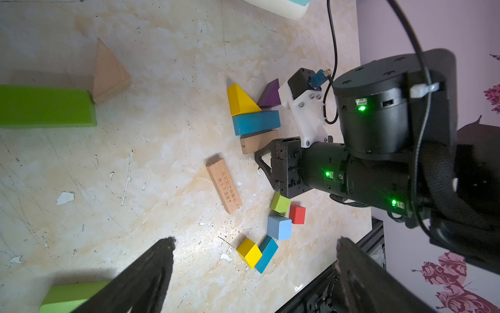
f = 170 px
How do I reposition the tool tip sideways and up or down so it's aimed at the yellow cube at pixel 249,251?
Answer:
0.00 metres to the left, then 0.16 metres down
From the tips of the fingers, how far forward along the approach axis is the yellow cube at pixel 249,251?
Answer:
0.11 metres
